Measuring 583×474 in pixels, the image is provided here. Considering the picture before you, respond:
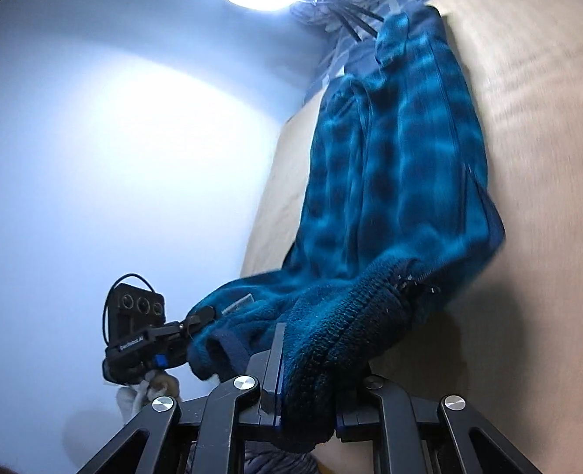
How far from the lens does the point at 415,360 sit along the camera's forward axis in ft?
0.55

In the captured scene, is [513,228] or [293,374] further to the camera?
[513,228]

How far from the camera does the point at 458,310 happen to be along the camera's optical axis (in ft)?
0.51

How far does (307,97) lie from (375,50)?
1.385 ft

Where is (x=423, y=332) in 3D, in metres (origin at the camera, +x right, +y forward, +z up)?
(0.099, 0.173, -0.070)

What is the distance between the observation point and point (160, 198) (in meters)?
0.61

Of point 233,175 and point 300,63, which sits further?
point 300,63

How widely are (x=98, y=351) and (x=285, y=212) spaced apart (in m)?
0.54

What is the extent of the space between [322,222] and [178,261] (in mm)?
424

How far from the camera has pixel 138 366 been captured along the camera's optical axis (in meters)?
0.25

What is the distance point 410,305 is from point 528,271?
0.11 meters

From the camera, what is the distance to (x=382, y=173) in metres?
0.25

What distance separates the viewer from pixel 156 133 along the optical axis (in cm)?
62.1

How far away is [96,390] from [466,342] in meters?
0.72

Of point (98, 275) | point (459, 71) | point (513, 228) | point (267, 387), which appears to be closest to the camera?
point (267, 387)

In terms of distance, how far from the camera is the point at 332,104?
375 mm

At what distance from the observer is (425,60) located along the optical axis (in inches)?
9.16

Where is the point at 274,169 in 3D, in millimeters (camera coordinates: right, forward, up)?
(-49, 721, 186)

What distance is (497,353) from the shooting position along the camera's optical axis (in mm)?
117

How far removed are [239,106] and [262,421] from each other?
2.756ft

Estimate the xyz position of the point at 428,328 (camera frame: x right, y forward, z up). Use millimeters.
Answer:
(101, 171, -67)

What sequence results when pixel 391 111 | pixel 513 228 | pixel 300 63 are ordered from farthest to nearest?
pixel 300 63 > pixel 391 111 > pixel 513 228

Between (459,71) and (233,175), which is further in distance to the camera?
(233,175)
